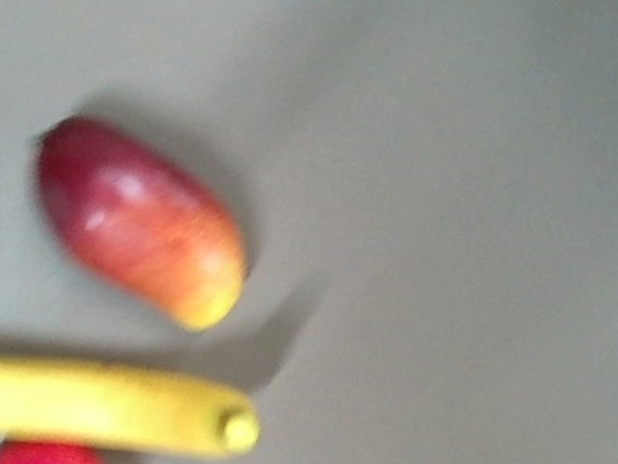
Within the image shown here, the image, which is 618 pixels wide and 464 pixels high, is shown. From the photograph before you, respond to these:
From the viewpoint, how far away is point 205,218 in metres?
0.336

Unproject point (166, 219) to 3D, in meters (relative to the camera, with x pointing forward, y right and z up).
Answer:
(0.325, -0.065, 0.005)

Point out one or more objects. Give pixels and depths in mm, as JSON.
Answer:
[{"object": "banana", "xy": [77, 407], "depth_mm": 352}]

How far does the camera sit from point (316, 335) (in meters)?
0.402

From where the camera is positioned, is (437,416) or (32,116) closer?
(32,116)

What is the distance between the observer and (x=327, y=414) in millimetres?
412

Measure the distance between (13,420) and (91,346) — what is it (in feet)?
0.196

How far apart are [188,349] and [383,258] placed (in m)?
0.118

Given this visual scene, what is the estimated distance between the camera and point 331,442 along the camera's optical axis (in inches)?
16.38

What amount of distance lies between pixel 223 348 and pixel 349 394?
78mm

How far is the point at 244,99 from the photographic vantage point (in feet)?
1.224

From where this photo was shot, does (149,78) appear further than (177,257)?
Yes

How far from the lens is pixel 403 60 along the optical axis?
1.251 feet

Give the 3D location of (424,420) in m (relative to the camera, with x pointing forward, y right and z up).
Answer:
(0.421, 0.067, -0.110)

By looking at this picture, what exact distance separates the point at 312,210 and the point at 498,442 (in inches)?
7.07

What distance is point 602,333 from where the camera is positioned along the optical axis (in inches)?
16.73

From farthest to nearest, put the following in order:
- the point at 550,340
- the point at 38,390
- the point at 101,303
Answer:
the point at 550,340
the point at 101,303
the point at 38,390

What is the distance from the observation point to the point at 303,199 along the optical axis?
0.387 m
